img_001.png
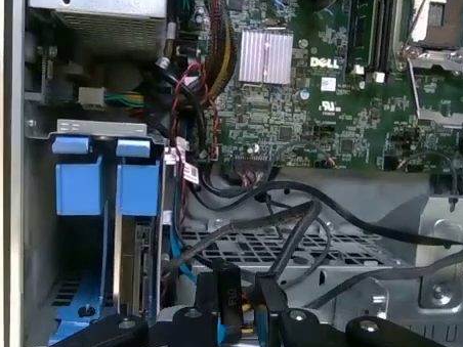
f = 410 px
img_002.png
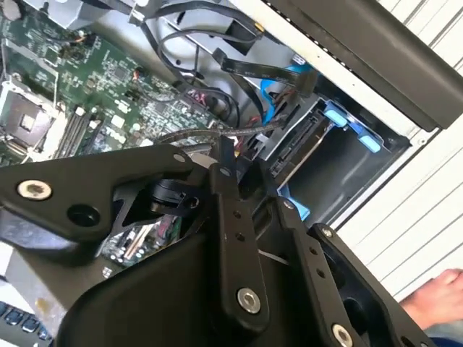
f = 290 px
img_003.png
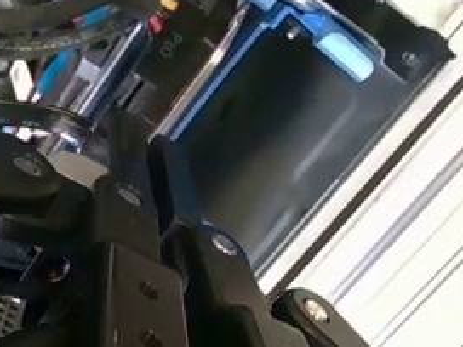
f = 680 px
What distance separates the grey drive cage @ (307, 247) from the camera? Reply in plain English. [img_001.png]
Estimated at 33.5 centimeters.
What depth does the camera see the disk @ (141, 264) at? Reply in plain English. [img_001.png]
21.5 centimeters or so.
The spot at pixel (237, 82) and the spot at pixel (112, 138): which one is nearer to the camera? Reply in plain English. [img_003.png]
The spot at pixel (112, 138), I think.
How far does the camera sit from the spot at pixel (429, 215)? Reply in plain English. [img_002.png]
I'd say 38.7 centimeters.
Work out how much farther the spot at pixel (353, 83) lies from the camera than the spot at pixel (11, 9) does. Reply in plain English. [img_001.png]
It's 19.4 centimeters farther away.
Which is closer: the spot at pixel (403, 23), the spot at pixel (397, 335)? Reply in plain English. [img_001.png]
The closer one is the spot at pixel (397, 335).
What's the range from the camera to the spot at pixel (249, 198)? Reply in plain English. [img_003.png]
About 24.3 centimeters from the camera.
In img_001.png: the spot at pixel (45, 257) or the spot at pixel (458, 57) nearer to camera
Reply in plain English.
The spot at pixel (45, 257).
